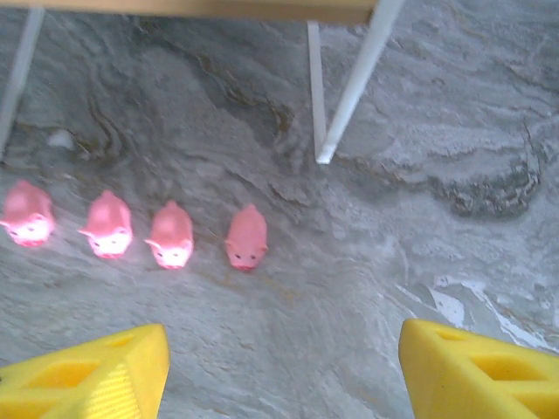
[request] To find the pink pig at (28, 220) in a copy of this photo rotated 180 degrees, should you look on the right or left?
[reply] right
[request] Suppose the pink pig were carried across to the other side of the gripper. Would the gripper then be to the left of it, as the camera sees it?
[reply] yes
